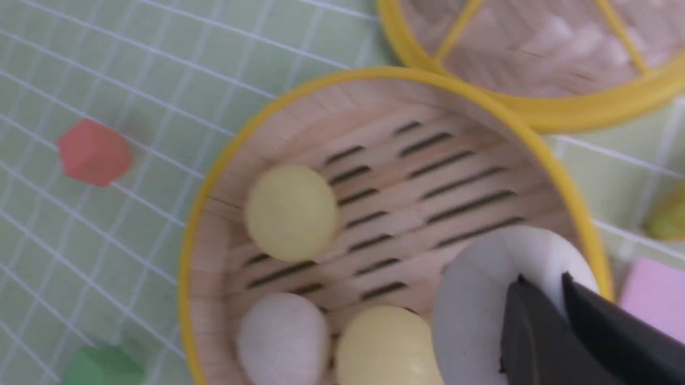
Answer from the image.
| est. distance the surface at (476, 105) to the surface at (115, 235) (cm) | 33.0 |
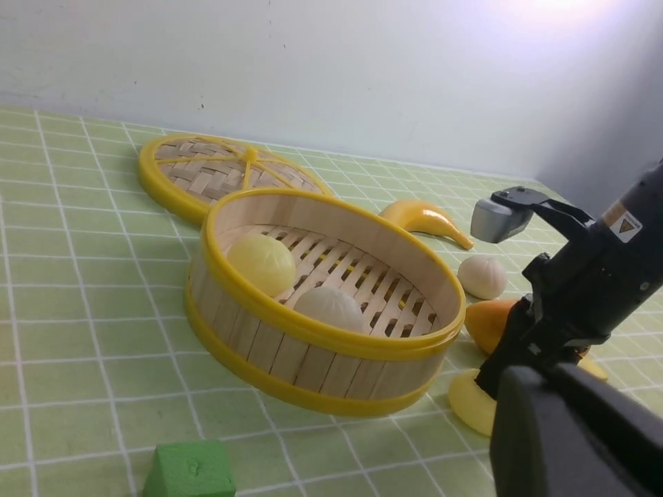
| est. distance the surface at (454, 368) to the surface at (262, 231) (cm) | 20.9 |
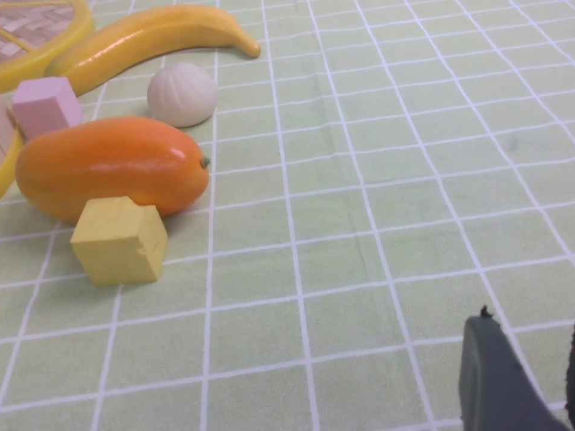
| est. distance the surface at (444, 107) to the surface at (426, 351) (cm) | 22.2 |
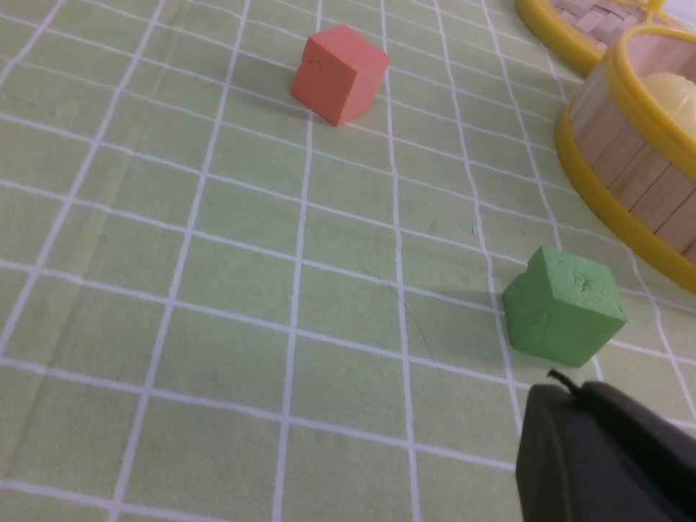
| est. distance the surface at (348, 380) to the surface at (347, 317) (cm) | 3.1 |
